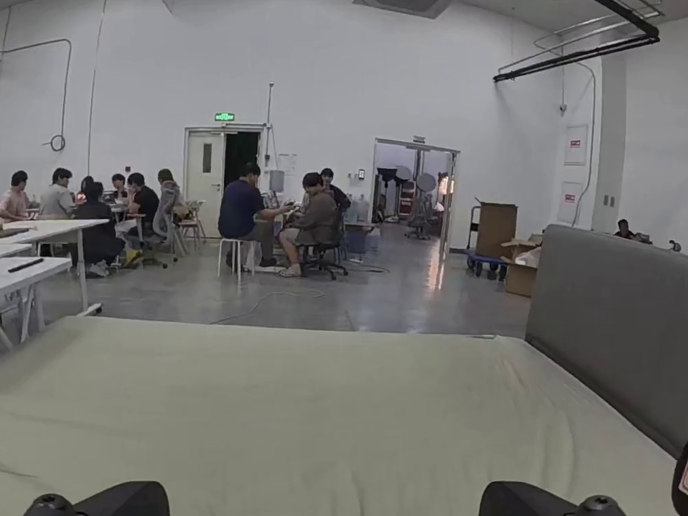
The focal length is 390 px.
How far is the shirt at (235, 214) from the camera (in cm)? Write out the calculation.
Real size ≈ 61.2 cm
Edge pixels: (224, 237), (251, 185)
Size in the image = √((251 - 224)² + (237 - 185)²) = 59 px
Depth = focal length × real size / size in the image = 390 × 61.2 / 59 = 404.5 cm
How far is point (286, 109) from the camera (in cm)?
636.7
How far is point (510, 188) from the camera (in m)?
7.146
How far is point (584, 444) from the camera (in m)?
0.802
